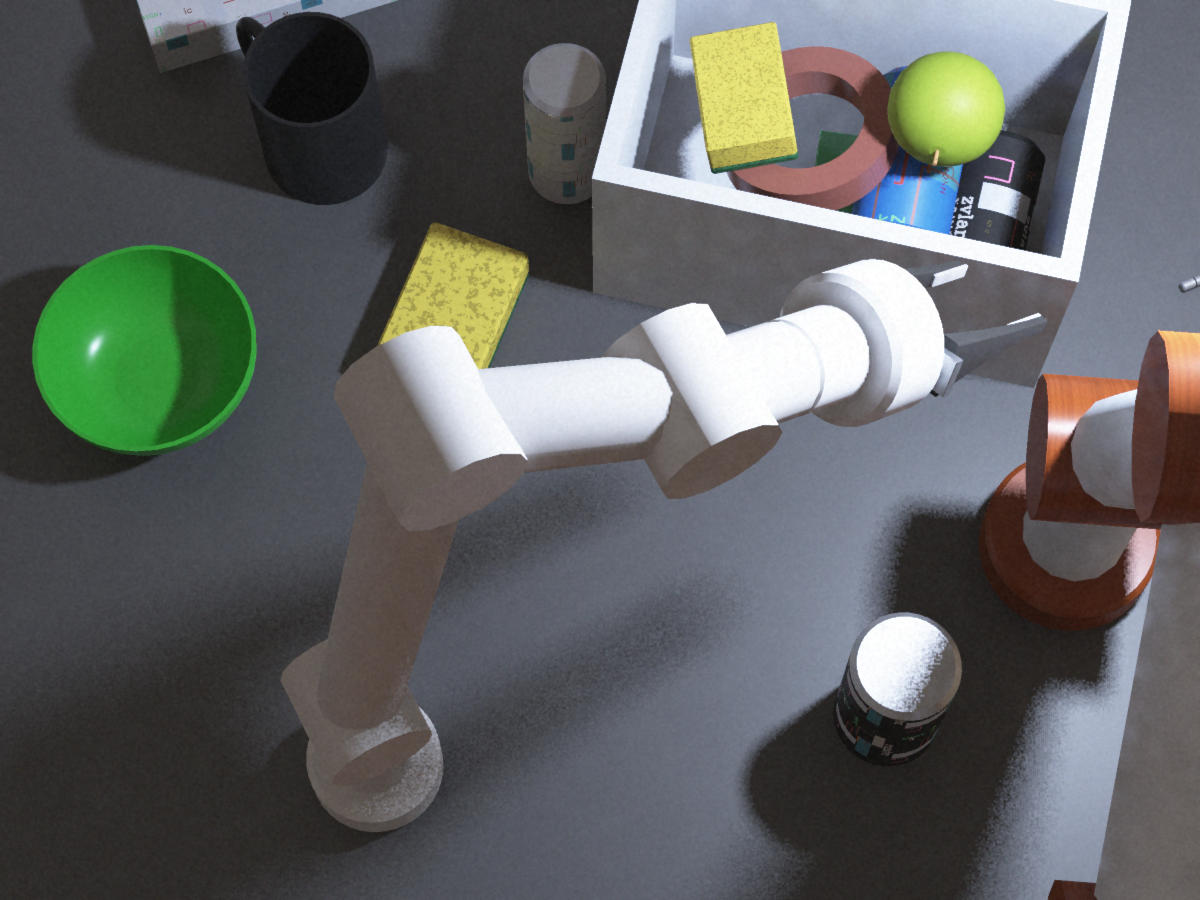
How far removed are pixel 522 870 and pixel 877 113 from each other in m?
0.525

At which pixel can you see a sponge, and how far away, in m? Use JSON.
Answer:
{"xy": [743, 98], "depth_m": 1.607}

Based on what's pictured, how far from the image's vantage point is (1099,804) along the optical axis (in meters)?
1.597

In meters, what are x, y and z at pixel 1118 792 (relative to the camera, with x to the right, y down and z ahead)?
(0.243, 0.160, 1.199)

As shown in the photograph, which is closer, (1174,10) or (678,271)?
(678,271)

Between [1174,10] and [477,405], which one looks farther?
[1174,10]

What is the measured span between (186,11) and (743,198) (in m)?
0.444

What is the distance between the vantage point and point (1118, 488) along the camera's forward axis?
134.3 centimetres

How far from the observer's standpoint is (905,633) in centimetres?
150.9

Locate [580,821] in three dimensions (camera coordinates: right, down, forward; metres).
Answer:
(-0.012, 0.231, 1.593)

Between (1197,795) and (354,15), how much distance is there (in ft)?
2.944

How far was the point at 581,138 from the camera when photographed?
5.423 ft

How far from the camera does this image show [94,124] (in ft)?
5.793

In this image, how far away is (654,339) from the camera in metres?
1.179

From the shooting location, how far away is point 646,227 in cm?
160.7

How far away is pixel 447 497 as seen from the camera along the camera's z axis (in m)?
1.131

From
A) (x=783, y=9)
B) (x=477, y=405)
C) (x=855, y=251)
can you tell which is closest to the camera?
(x=477, y=405)

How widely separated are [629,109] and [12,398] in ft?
1.503
